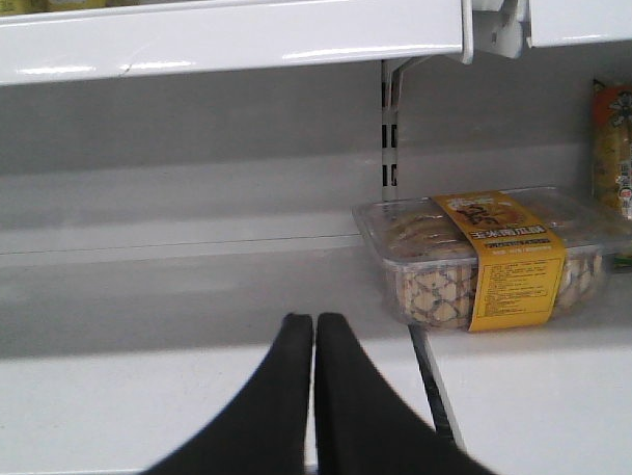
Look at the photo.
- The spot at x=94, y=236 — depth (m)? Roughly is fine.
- Roughly 0.68 meters from the viewpoint.
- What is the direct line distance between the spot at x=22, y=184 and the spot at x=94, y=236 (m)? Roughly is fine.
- That's roughly 0.11 meters.
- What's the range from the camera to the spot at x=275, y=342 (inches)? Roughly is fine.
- Maybe 4 inches.
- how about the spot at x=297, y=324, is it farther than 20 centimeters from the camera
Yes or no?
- No.
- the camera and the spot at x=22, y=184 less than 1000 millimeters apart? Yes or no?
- Yes.
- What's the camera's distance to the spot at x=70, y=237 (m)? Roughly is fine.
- The spot at x=70, y=237 sits about 0.68 meters away.
